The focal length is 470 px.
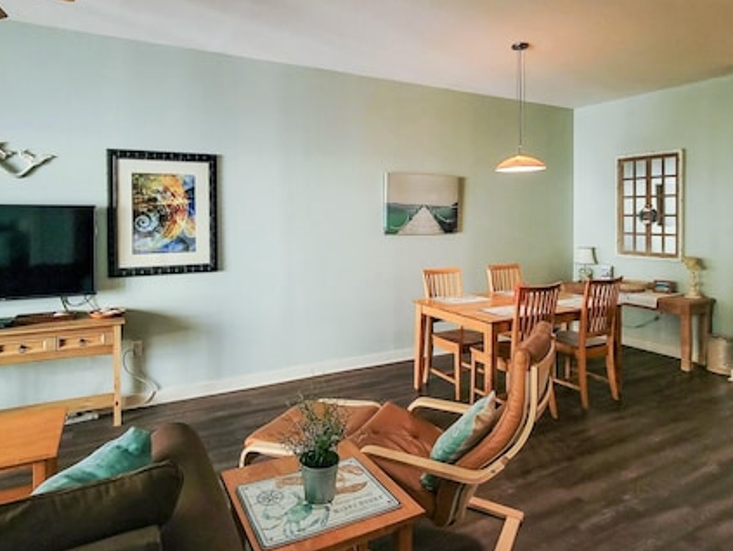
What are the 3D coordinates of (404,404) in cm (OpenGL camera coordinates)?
(28, -96, -371)

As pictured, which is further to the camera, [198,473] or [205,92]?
[205,92]

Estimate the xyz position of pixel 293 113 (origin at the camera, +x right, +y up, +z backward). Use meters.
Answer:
(-0.64, 1.42, -3.96)

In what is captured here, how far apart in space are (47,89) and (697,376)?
570 cm

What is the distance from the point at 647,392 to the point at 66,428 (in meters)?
4.32

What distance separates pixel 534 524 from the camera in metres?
2.32

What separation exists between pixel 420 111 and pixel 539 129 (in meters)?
1.72

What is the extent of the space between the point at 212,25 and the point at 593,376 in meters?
4.02

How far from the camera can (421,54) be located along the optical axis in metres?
3.65

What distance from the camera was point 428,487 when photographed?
6.02 feet

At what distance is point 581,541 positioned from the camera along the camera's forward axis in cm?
222

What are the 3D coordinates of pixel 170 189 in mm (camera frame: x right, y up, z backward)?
(-1525, 678, -3574)

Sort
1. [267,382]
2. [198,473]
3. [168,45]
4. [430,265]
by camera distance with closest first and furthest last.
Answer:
[198,473], [168,45], [267,382], [430,265]

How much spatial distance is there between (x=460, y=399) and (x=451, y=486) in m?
2.08

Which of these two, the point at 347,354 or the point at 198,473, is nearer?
the point at 198,473

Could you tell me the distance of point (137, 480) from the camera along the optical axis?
1.08 meters

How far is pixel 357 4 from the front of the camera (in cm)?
274

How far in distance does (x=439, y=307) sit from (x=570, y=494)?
5.19ft

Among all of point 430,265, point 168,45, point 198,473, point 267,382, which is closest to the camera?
point 198,473

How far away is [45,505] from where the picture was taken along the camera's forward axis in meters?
1.00

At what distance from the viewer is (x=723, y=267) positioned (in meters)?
4.53

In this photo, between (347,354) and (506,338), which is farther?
(347,354)

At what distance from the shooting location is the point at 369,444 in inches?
83.0
